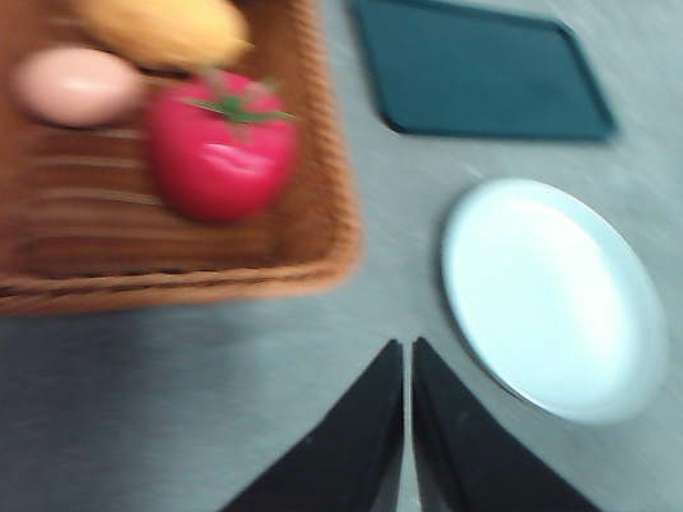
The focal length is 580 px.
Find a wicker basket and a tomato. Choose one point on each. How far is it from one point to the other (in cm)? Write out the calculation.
Wicker basket: pixel (85, 239), depth ≈ 31.4 cm
Tomato: pixel (223, 134), depth ≈ 29.7 cm
Difference in the image plane ≈ 9.5 cm
Depth difference = 31.4 - 29.7 = 1.7 cm
Total distance = √(difference in the image plane² + depth difference²) = √(9.5² + 1.7²) = 9.7 cm
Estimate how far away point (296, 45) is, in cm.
38.6
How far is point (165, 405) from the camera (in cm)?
29.9
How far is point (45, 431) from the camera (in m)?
0.27
